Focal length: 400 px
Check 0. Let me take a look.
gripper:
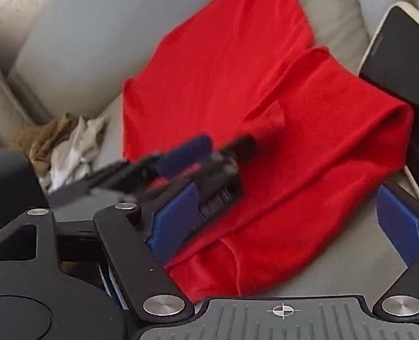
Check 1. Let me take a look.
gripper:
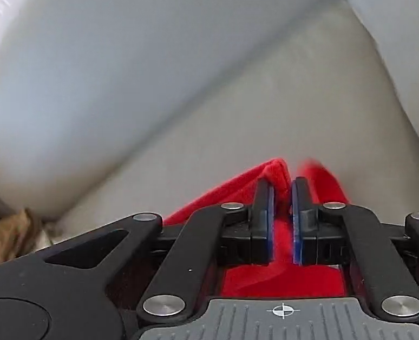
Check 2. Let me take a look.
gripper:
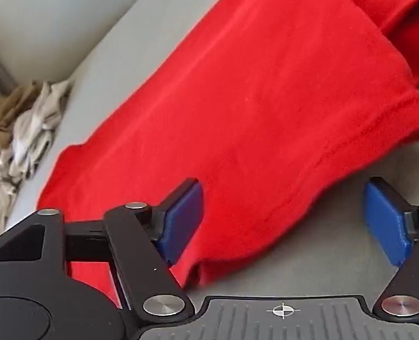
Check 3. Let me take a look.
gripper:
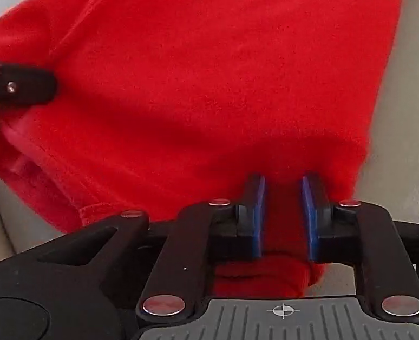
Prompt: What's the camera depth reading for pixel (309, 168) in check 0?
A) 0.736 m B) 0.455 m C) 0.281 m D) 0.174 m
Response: C) 0.281 m

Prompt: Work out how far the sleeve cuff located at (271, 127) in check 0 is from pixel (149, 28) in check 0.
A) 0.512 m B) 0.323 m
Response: A) 0.512 m

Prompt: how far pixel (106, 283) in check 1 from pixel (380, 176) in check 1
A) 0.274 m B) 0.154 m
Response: A) 0.274 m

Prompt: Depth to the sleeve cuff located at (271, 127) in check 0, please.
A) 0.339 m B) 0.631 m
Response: A) 0.339 m

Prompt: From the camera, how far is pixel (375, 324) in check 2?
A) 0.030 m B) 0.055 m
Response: B) 0.055 m

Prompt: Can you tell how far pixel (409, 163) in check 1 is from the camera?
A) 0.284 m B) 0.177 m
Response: A) 0.284 m

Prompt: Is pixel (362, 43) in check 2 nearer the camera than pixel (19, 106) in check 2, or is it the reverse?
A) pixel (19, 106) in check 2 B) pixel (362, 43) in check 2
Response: B) pixel (362, 43) in check 2

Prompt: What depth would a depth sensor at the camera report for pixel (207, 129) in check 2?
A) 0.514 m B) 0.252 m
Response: B) 0.252 m

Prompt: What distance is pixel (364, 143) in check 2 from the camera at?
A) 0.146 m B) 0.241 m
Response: A) 0.146 m

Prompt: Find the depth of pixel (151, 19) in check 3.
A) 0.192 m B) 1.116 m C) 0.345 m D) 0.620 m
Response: A) 0.192 m

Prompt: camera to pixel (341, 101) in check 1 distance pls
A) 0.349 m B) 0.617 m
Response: A) 0.349 m

